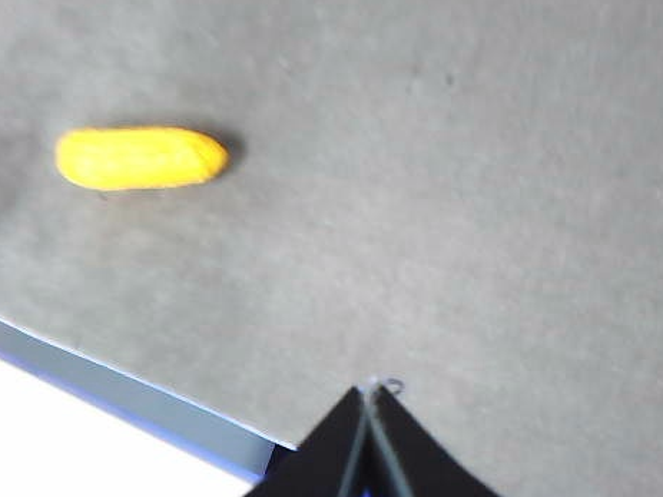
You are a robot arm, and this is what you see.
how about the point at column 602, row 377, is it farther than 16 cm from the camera Yes.
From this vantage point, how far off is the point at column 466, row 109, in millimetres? 401 mm.
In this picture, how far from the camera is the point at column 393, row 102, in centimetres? 42.2 cm.
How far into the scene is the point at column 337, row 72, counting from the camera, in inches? 17.5 in.
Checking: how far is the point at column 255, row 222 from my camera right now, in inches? 17.7 in.
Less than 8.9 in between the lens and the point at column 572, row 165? No.
